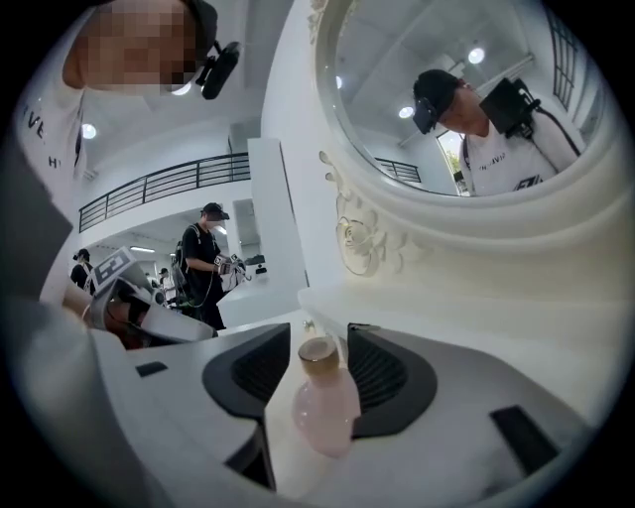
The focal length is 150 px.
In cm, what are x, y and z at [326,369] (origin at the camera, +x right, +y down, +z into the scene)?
(0.5, 7.9, 8.7)

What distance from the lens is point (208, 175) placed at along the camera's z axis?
8.866 ft

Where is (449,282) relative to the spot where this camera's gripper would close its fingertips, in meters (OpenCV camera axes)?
(0.155, -0.020, 0.031)

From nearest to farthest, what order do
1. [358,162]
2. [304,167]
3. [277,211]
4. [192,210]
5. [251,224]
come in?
1. [358,162]
2. [304,167]
3. [277,211]
4. [192,210]
5. [251,224]

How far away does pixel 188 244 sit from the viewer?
1.034 metres

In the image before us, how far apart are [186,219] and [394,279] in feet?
13.415

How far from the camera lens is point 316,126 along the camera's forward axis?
35.7 centimetres

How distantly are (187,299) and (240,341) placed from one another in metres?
1.589

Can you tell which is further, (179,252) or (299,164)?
(179,252)

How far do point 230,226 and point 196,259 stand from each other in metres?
1.883

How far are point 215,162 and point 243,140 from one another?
103.2 centimetres

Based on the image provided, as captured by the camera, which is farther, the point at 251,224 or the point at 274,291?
the point at 251,224

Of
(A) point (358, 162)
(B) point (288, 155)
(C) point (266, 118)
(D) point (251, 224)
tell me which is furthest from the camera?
(D) point (251, 224)

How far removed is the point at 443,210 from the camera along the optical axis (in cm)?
12.2

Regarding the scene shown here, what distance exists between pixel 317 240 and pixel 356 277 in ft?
0.973

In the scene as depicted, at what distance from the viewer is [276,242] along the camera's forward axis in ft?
3.078

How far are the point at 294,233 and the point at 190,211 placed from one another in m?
3.043

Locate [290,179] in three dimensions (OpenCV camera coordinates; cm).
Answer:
(-18.9, -47.9, 90.4)

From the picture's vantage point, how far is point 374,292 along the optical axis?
0.271m

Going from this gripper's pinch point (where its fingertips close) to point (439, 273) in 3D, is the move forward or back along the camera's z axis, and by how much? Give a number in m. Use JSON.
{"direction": "forward", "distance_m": 0.043}

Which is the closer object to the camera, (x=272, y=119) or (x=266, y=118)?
(x=272, y=119)

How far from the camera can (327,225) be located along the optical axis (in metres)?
0.442

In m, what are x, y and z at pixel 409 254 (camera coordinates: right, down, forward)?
(0.123, 0.002, 0.188)

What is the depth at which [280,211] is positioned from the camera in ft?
3.147

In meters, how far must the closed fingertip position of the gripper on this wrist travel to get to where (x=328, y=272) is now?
0.414

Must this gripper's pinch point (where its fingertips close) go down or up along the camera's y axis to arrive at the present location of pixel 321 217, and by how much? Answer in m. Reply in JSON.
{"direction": "up", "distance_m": 0.167}

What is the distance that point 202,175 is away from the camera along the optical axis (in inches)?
104.46
